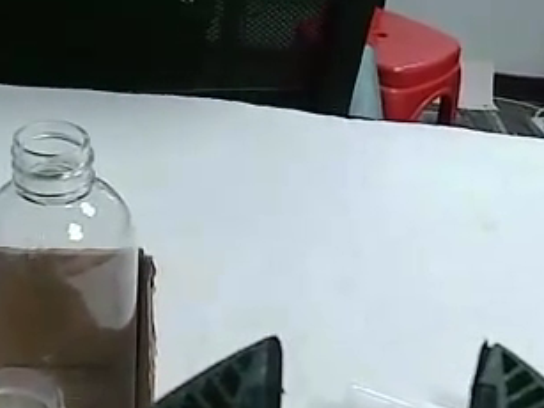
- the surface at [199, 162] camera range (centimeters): 46.2
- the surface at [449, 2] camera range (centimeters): 211.0
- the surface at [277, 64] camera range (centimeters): 70.1
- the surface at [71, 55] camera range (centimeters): 68.6
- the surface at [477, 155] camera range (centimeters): 51.5
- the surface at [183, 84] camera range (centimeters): 70.8
